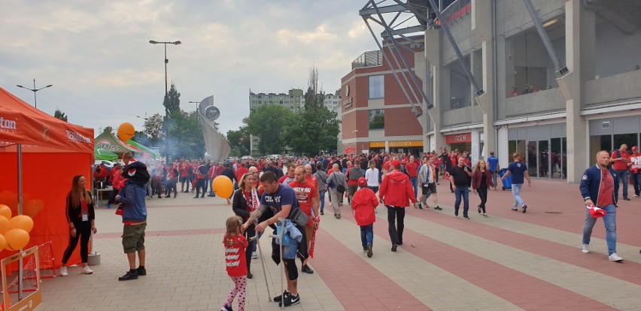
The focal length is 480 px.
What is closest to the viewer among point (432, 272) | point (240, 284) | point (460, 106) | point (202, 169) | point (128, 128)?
point (240, 284)

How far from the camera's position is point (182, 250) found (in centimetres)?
943

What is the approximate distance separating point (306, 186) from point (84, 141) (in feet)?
12.2

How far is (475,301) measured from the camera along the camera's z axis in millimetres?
5828

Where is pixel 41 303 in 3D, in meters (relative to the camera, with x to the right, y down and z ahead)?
(-3.57, 1.89, 6.11)

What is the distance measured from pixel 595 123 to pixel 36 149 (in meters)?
21.5

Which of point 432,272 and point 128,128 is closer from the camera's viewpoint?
point 432,272

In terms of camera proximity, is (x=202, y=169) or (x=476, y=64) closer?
(x=202, y=169)

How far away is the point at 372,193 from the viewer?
8648mm

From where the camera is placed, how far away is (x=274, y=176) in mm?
5969

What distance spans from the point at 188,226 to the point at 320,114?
49.1 metres

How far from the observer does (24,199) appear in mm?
7484

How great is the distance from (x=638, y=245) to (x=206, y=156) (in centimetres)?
2900

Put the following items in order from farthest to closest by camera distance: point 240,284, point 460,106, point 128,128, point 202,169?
1. point 460,106
2. point 202,169
3. point 128,128
4. point 240,284

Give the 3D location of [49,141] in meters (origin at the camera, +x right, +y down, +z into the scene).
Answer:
(-3.72, -0.19, 6.53)

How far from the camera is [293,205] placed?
608 cm

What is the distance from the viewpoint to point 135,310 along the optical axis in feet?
18.7

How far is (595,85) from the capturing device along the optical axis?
20.8m

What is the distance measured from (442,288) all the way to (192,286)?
3466 millimetres

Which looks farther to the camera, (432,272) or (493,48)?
(493,48)

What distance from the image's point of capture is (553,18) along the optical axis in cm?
2350

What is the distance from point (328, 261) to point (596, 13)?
21.0 meters

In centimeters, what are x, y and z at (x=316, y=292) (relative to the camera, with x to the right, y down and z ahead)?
(-6, 185, 642)
